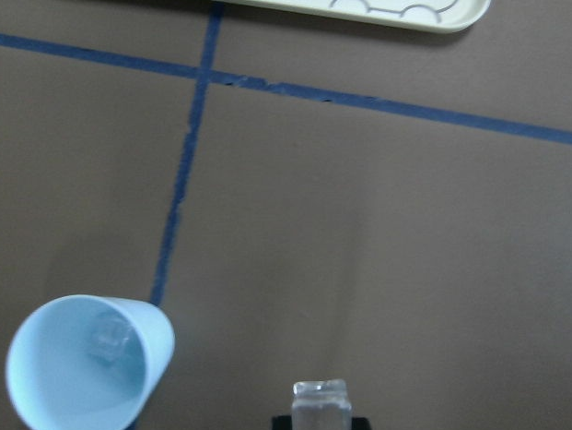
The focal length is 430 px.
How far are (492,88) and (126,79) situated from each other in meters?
0.279

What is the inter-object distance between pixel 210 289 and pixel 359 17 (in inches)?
9.11

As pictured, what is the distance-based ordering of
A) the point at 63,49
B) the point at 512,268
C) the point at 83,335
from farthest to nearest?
1. the point at 63,49
2. the point at 512,268
3. the point at 83,335

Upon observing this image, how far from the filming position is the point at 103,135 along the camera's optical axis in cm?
32.2

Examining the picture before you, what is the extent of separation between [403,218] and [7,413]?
0.319m

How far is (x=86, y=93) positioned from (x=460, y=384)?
34.9 centimetres

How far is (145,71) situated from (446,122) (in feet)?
0.763

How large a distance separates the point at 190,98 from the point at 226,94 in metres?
0.028

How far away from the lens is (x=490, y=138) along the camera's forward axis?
0.318 m

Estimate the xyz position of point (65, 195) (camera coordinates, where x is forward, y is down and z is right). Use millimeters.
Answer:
(318, -15, -165)

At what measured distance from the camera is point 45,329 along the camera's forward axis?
0.808 feet

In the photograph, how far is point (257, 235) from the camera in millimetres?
313

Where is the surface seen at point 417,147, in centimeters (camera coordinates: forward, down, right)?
(31.8, -5.1, 9.8)

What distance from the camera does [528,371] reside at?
300 mm

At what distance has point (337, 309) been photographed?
306 mm

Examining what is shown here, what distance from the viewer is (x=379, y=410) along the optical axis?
298 mm

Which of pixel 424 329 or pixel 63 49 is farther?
pixel 63 49

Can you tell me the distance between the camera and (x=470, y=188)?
0.314 metres

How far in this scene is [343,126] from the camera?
0.320m

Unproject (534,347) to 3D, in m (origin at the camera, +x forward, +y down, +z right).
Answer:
(0.302, 0.093, 0.176)

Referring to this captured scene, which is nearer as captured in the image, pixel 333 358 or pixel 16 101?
pixel 333 358

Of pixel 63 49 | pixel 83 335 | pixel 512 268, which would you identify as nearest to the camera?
pixel 83 335
